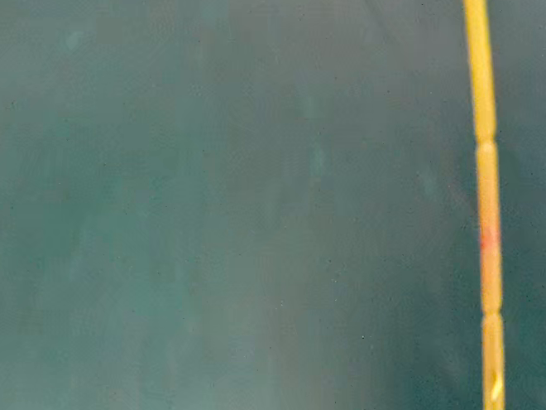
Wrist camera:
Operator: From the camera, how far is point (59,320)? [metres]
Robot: 0.127 m or so.
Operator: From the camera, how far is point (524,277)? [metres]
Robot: 0.095 m or so.
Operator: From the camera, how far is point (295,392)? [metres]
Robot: 0.111 m or so.
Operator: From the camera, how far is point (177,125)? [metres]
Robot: 0.119 m or so.
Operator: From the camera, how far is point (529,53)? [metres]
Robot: 0.094 m or so.
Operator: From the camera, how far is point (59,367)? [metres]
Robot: 0.128 m or so.
